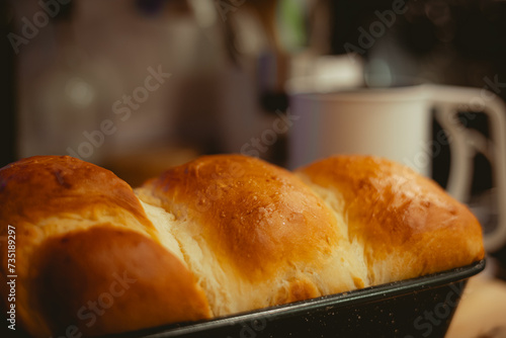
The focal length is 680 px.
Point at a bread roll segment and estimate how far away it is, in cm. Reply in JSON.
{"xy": [253, 234], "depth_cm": 27.2}
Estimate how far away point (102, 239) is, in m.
0.258
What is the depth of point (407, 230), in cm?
28.7
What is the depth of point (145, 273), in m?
0.256
